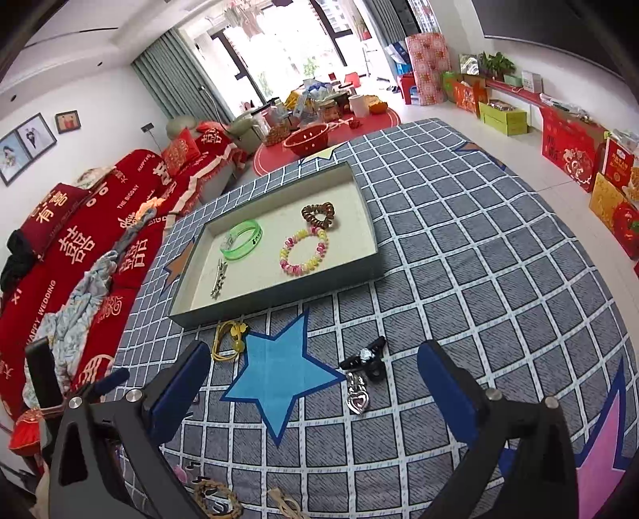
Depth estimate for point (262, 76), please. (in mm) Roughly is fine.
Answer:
3344
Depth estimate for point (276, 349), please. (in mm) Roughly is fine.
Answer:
237
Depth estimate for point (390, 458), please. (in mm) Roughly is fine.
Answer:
135
